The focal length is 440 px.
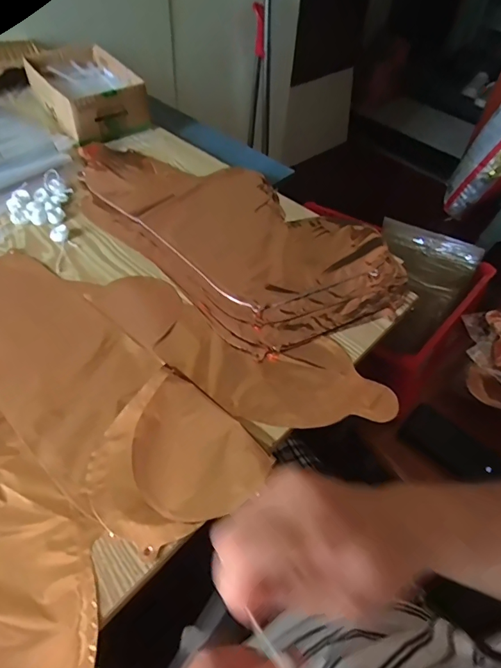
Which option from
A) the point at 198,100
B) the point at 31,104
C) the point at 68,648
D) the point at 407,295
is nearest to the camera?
the point at 68,648

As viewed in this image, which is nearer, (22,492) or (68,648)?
(68,648)

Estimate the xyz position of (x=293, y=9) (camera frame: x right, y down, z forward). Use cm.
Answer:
(11.9, -89.1, 119.9)

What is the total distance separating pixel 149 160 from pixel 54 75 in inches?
10.25

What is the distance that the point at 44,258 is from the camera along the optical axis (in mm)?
512

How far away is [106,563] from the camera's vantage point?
0.308m

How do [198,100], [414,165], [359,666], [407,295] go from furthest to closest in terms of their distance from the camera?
1. [414,165]
2. [198,100]
3. [407,295]
4. [359,666]

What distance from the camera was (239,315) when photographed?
0.463 m

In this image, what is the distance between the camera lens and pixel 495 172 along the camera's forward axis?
187.4 centimetres

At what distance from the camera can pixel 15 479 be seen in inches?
13.54

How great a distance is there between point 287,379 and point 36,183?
1.430 ft

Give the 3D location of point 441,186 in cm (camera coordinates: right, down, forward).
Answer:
(88.7, -68.7, 203.3)

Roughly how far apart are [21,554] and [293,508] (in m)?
0.225

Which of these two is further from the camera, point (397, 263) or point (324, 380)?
point (397, 263)

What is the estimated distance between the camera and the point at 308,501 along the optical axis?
0.201 m

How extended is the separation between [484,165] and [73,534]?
2.079 m

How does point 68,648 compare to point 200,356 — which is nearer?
point 68,648

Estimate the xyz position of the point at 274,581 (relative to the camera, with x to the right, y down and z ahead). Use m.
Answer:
(0.010, 0.106, 0.188)

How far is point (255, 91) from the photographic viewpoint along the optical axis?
1277 millimetres

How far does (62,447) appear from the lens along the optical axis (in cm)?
36.2

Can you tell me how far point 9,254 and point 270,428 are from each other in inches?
14.53

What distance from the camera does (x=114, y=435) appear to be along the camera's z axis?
1.205 ft

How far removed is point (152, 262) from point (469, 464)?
1.920 feet
